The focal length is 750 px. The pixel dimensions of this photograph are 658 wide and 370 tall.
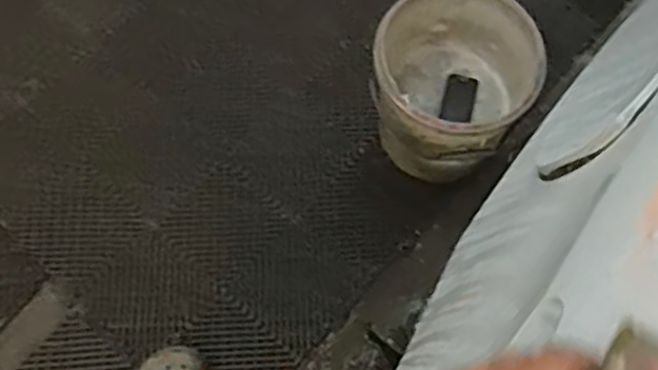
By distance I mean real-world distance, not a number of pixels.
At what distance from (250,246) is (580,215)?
104.3 cm

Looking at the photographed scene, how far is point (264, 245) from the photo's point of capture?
1513 mm

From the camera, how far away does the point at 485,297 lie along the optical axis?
616 millimetres

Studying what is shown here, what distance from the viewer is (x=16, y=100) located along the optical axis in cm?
158.2

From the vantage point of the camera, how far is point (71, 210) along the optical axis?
4.970 ft

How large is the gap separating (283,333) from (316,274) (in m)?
0.130

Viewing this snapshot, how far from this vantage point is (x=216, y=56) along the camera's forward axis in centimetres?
167.9

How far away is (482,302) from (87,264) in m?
1.053

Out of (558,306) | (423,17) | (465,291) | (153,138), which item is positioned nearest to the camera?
(558,306)

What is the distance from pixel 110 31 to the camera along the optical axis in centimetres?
163.5

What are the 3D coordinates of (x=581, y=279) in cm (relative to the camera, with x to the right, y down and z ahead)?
(16.2, 6.1, 47.1)

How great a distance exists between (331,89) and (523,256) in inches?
43.61

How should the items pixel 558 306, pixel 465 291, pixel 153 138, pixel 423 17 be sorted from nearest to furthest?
pixel 558 306
pixel 465 291
pixel 423 17
pixel 153 138

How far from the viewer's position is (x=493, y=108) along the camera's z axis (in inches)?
57.23

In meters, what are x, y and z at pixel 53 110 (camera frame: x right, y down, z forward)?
(-0.572, -0.155, 1.585)

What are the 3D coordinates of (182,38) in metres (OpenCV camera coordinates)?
(-0.323, -0.324, 1.674)

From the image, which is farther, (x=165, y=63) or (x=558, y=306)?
(x=165, y=63)

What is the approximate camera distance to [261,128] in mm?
1615

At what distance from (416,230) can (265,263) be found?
1.008ft

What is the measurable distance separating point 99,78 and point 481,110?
801 millimetres

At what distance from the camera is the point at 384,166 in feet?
5.080

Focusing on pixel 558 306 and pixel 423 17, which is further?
pixel 423 17

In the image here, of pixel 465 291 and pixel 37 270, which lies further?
pixel 37 270
